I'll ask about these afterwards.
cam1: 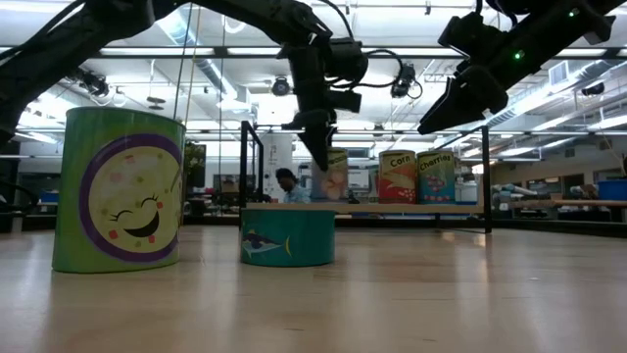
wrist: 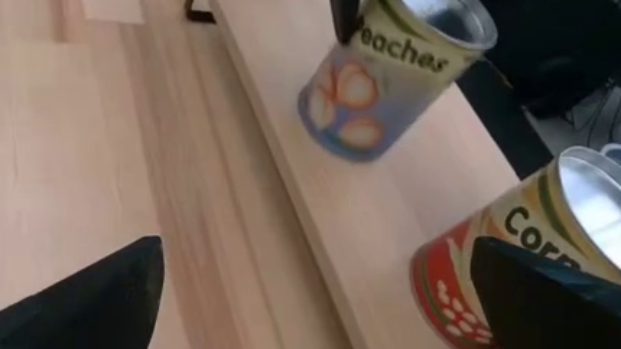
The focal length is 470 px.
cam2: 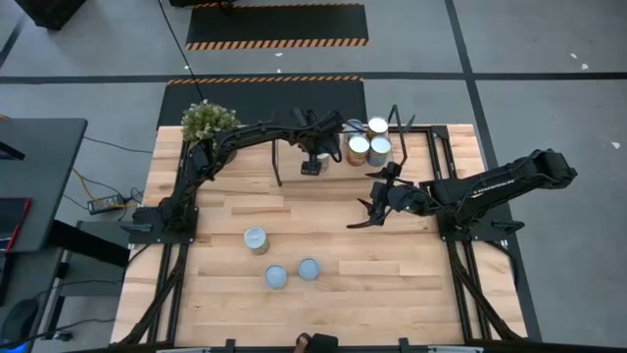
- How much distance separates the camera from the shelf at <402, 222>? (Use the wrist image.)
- 28.1 cm
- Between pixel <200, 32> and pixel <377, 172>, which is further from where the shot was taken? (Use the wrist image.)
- pixel <200, 32>
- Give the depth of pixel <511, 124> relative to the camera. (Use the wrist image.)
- 210.2 cm
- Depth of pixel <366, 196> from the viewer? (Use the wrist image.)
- 27.9 cm
